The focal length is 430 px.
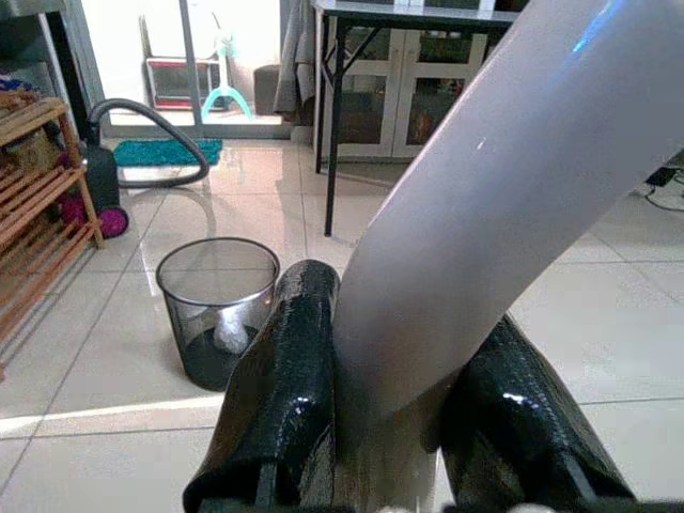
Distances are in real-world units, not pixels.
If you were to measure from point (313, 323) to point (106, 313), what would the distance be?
111.3 cm

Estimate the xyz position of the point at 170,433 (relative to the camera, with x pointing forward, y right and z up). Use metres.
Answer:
(0.776, -0.304, -0.326)

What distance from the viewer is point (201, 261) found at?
2.948 feet

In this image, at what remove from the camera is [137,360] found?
906 millimetres

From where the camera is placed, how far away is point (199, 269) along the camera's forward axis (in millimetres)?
905

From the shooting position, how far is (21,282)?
1.066 m

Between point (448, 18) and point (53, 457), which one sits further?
point (448, 18)

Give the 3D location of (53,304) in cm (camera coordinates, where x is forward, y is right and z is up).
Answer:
(104.6, -69.1, -12.6)

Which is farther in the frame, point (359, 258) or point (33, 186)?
point (33, 186)

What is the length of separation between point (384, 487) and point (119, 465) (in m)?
0.818

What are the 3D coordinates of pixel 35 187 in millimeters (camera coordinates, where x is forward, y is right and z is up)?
(1056, -742, 156)

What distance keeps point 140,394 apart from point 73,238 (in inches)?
21.98

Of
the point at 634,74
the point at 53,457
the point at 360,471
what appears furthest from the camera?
the point at 53,457

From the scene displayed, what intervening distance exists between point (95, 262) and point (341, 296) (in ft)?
4.345

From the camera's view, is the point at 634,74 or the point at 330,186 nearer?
the point at 634,74

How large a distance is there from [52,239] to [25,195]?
232mm

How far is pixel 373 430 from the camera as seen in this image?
0.066m

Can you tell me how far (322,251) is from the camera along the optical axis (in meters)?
1.292

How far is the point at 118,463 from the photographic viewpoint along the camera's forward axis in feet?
2.395

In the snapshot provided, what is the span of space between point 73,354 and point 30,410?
5.35 inches

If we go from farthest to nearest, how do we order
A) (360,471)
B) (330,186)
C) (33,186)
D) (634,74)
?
1. (330,186)
2. (33,186)
3. (360,471)
4. (634,74)

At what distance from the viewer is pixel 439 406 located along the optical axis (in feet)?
0.211

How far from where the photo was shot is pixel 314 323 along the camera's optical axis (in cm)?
6.2
